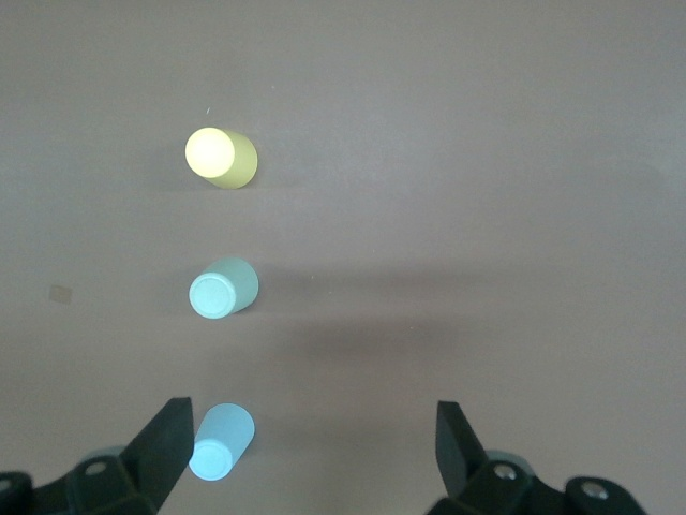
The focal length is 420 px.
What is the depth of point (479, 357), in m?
0.58
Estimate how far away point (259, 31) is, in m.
0.53
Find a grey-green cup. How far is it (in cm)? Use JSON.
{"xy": [223, 289], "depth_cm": 48.4}
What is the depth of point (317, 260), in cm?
56.9
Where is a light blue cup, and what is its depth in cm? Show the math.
Position in the image: (220, 441)
Endpoints: (202, 479), (239, 406)
Size in pixels = √((239 - 202)² + (479 - 406)²) = 82 px
Real size ≈ 10.5 cm
Depth = focal length · real size / size in pixels = 420 · 10.5 / 82 = 53.8 cm
